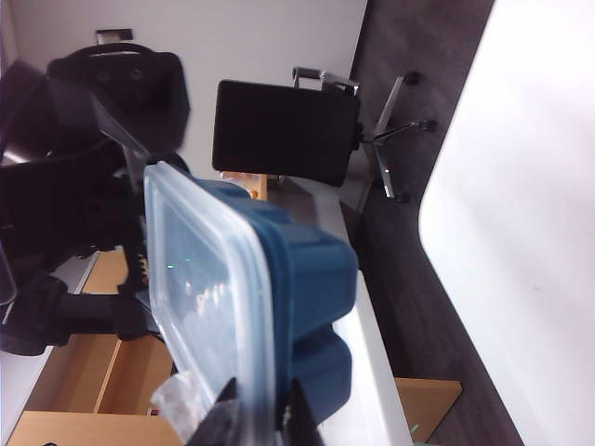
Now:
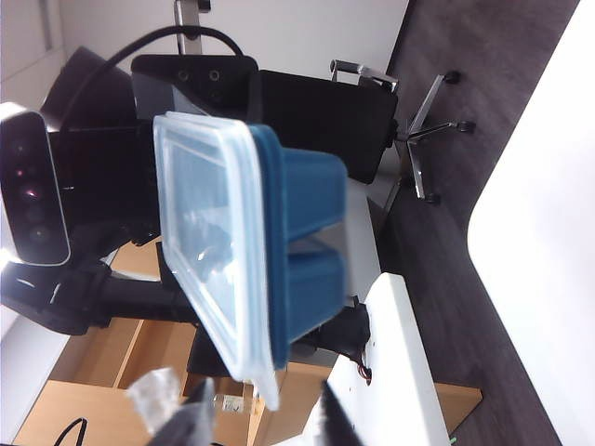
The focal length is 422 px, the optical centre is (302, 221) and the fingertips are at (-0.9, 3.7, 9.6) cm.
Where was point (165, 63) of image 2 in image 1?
[82, 65]
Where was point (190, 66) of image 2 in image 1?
[109, 67]
